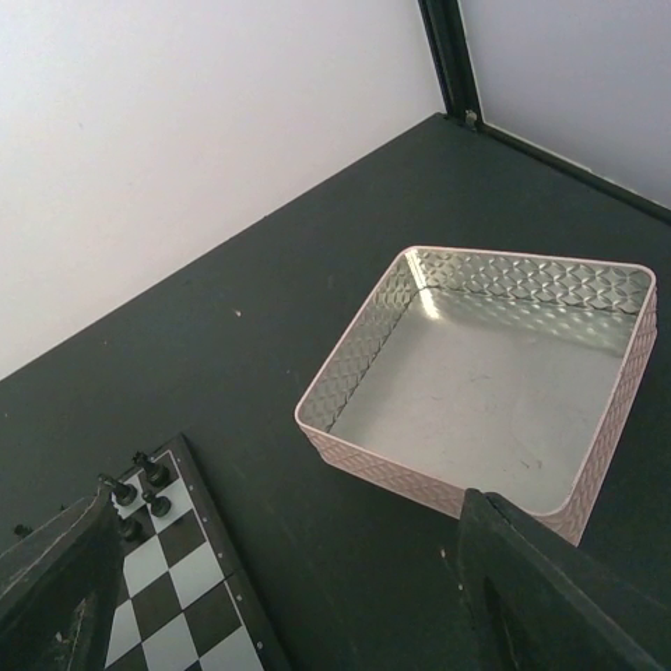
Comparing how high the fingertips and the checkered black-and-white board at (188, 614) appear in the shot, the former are higher.
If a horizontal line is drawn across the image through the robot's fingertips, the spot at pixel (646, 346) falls above it.
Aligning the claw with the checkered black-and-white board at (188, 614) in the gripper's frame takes 0.06 meters to the left and 0.23 meters down.
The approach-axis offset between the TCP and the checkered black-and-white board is 0.15 meters.
